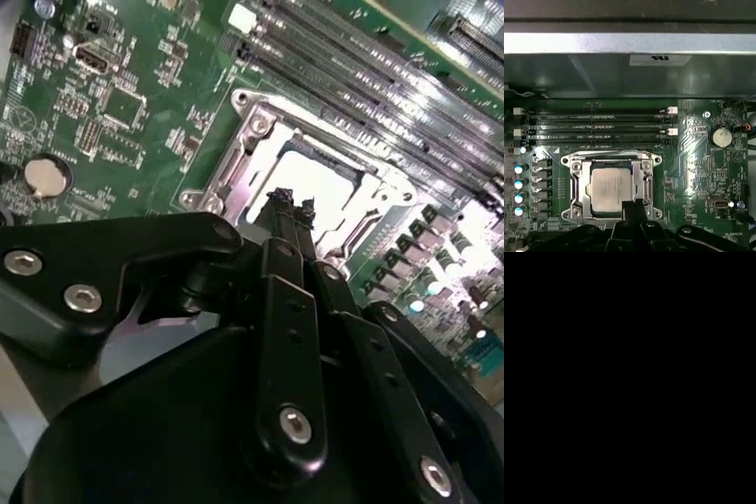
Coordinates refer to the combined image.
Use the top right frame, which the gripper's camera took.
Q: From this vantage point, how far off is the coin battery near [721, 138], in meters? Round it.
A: 0.22 meters
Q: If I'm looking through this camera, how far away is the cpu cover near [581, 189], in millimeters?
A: 204 millimeters
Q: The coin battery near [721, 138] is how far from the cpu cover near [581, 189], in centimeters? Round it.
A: 15 centimeters
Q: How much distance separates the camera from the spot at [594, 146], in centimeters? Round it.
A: 21 centimeters
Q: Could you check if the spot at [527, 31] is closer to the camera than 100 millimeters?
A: yes
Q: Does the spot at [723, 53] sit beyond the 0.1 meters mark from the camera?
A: no
